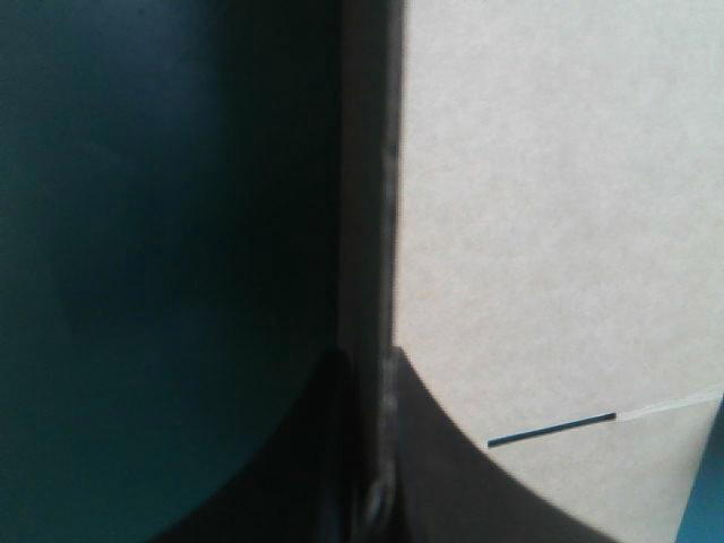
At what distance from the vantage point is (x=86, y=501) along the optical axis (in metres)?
0.157

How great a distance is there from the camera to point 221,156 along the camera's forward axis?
0.451 feet

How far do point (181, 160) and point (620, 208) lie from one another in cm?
13.6

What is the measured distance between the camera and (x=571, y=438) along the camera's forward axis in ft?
0.706

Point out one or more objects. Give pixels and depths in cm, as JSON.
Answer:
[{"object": "floor panel", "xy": [542, 205], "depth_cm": 17.3}, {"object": "black slit", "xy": [553, 429], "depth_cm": 21.0}, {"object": "cover", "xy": [532, 226], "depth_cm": 17.4}]

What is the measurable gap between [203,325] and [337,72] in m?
0.075

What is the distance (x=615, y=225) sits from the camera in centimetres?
18.5

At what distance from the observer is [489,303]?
0.589 ft

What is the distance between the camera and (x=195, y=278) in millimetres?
146

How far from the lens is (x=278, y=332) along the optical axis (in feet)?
0.523

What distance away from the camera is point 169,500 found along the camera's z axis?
0.166 m

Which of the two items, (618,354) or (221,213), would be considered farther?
(618,354)

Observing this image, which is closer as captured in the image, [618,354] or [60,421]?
[60,421]

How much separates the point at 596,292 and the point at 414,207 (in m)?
0.078

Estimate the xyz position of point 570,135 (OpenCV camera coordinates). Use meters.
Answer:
(0.064, -0.032, 0.168)

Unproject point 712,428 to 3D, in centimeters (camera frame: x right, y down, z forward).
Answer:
(15.2, 7.9, 24.2)
